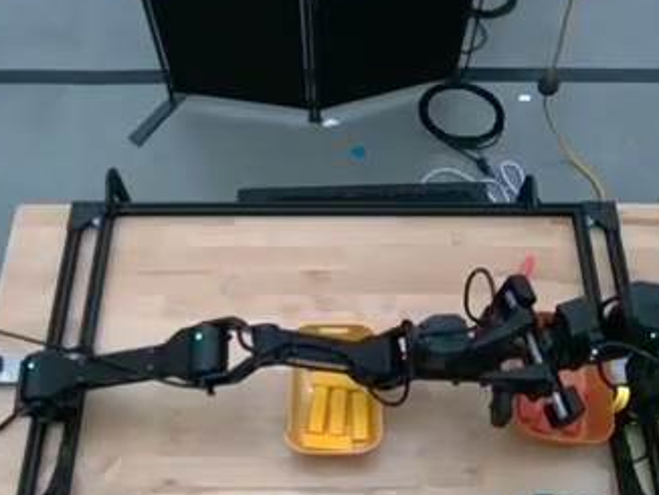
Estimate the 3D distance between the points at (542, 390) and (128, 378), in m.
0.543
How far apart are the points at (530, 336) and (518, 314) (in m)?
0.035
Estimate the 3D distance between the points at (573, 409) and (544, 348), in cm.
8.3
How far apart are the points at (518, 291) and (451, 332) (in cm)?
12.5
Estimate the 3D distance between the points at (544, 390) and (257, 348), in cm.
35.6
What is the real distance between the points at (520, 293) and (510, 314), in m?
0.027
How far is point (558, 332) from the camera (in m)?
0.746
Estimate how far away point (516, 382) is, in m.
0.744
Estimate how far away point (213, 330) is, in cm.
86.3
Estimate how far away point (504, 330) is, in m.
0.753
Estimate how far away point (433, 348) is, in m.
0.851
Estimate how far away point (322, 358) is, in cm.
87.2
